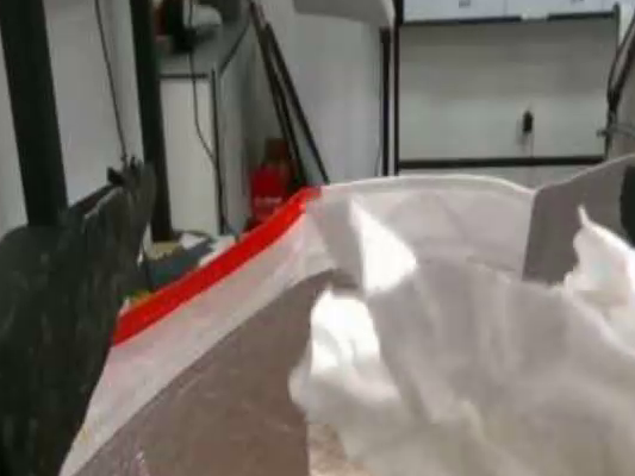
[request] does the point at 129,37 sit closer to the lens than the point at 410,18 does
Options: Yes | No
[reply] Yes
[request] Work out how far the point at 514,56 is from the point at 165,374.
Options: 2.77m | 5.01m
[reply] 2.77m
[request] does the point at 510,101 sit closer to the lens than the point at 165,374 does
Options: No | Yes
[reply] No
